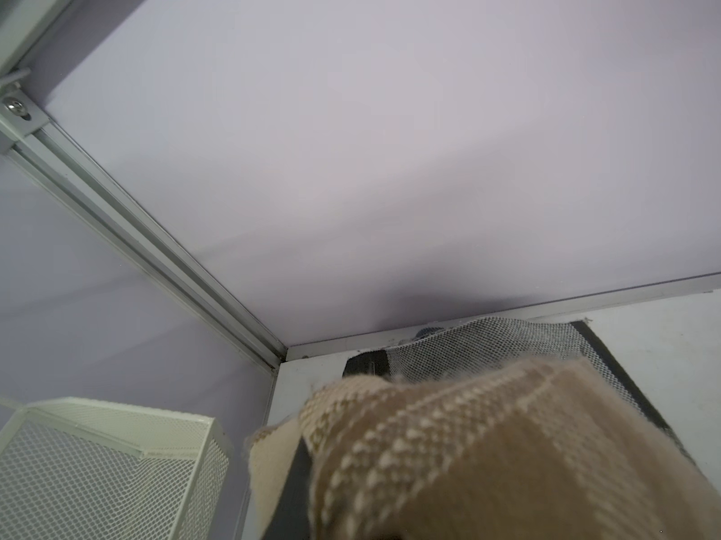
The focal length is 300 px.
How far is the surface at [360, 150] to the surface at [694, 324], in millimeters? Digits only.
306
How far is the surface at [28, 327] to the surface at [203, 482], in millimeters? Digits only.
183
How far is the surface at [46, 388] to the surface at [145, 66], in millimeters? Digits only.
238
Need depth of the surface at [360, 150] from the camera. Measure in millimeters. Digits only.
241
Let me know the depth of the surface at [189, 508]. Measure in millimeters. Digits only.
152
Depth to the surface at [145, 66], please. Measure in millimeters. Digits only.
208
